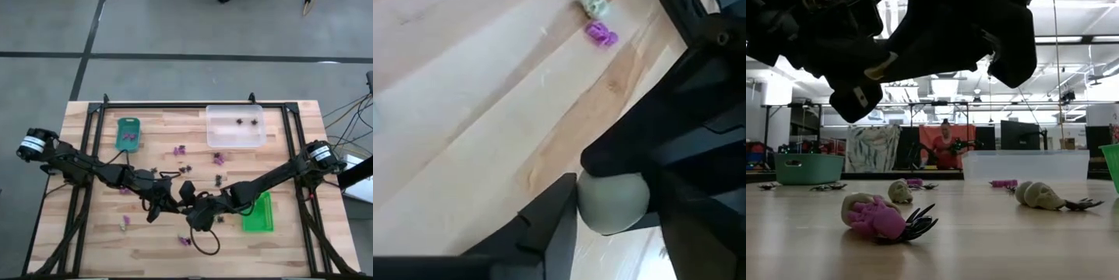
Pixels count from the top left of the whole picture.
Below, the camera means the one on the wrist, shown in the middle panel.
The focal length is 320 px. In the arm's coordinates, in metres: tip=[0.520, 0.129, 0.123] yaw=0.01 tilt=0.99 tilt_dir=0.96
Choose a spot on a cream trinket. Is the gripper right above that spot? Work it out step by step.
Cream trinket: at (612, 202)
Where the gripper would land: (626, 192)
Gap right in the picture ≈ -0.012 m
Gap up in the picture ≈ -0.006 m
Picture right, in the arm's axes = (cos(yaw), sin(yaw)) = (cos(0.01), sin(0.01)) = (1.000, 0.010)
Picture up, in the arm's axes = (-sin(yaw), cos(yaw)) = (-0.010, 1.000)
Move = gap right × picture right + gap up × picture up = -0.012 × (1.000, 0.010) + (-0.006) × (-0.010, 1.000) = (-0.012, -0.006) m
Target = tip + move = (0.520, 0.129) + (-0.012, -0.006) = (0.508, 0.123) m
Distance to move = √((-0.012)² + (-0.006)²) = 0.013 m
Lined up (within 0.02 m)? 0.013 < 0.02, so yes
